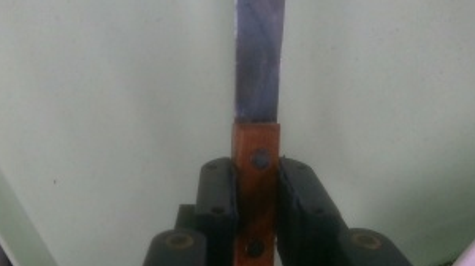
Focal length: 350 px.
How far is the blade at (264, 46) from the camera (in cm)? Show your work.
Actual span: about 1.1 cm
Edges: (236, 46), (281, 46)
Apparent span = 281 - 236 = 45 px
Depth = focal length * actual span / apparent span = 350 * 1.1 / 45 = 8.6 cm
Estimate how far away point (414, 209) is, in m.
0.13
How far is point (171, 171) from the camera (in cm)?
14.5
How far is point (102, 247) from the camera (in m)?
0.15
